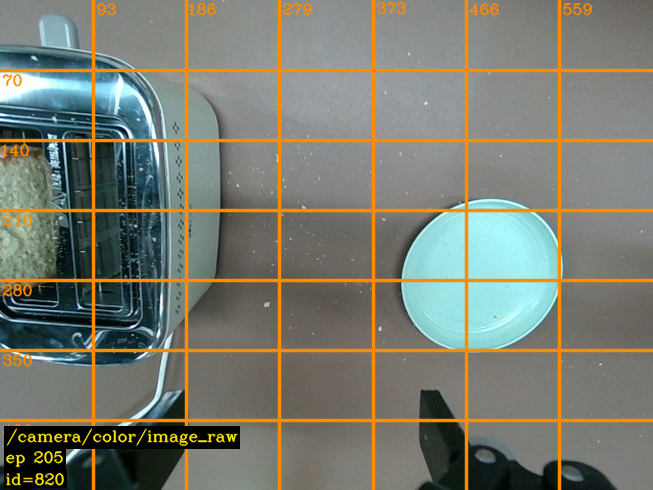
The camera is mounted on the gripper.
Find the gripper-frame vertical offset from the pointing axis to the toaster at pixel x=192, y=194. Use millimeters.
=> 95 millimeters up
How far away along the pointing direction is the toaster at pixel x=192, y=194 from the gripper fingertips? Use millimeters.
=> 203 millimeters
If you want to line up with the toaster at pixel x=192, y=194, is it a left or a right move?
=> left
